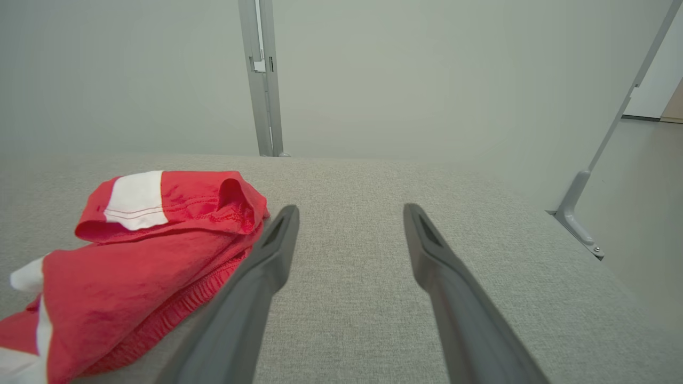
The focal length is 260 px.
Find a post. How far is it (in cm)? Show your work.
Position in the image: (262, 75)
Edges: (248, 79), (277, 76)
Size in pixels = √((277 - 248)² + (79 - 76)²) = 29 px
Physical size ≈ 7.6 cm
Depth = focal length · physical size / size in pixels = 260 · 7.6 / 29 = 68.1 cm
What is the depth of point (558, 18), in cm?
60.3
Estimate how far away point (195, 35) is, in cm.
62.9
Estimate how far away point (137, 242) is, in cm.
18.5
